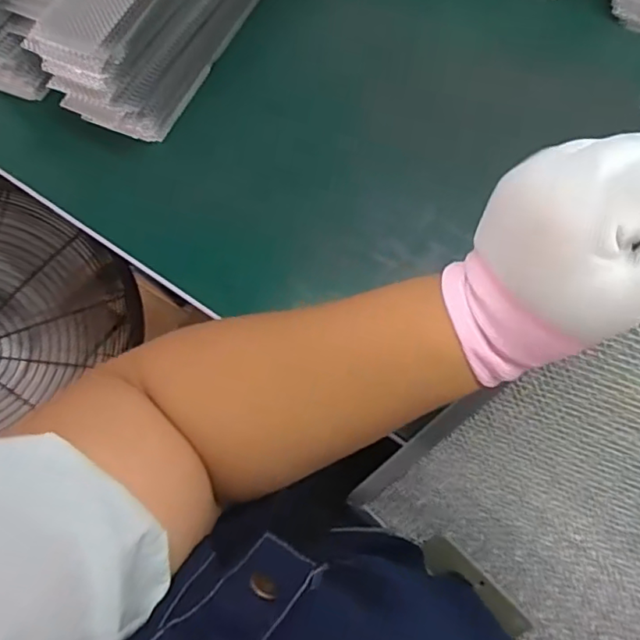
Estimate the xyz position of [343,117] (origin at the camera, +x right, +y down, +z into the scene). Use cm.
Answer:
(2.3, -19.2, 50.8)

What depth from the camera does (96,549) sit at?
0.211 m

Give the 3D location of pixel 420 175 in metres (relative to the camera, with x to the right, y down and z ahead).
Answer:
(0.094, -0.136, 0.506)

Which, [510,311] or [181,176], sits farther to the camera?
[181,176]

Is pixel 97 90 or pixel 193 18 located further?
pixel 193 18

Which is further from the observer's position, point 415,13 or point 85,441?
point 415,13

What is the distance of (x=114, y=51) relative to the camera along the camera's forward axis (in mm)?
429

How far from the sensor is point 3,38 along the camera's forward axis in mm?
499

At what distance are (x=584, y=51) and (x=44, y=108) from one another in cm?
54.1

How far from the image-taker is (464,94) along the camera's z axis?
1.748 feet

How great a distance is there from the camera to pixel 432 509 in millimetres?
418

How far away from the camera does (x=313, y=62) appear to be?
51.8 centimetres

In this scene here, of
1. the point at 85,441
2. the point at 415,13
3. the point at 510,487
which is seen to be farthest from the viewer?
the point at 415,13

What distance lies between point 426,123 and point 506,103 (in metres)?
0.086

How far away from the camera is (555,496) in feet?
1.161

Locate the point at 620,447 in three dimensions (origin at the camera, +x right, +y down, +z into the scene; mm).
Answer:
(163, 67, 309)

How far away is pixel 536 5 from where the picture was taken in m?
0.529

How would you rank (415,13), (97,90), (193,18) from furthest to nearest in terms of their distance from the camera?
(415,13)
(193,18)
(97,90)

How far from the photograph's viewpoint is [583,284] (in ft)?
0.723

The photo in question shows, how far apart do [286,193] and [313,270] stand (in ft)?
0.243

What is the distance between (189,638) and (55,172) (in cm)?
46.1

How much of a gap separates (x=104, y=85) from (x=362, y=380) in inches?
12.70

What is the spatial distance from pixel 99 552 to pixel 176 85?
16.67 inches
